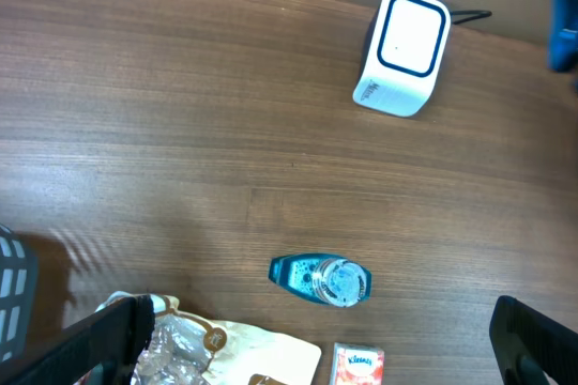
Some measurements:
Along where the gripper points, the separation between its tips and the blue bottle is 125 millimeters.
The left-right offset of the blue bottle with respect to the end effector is 8 millimeters right.
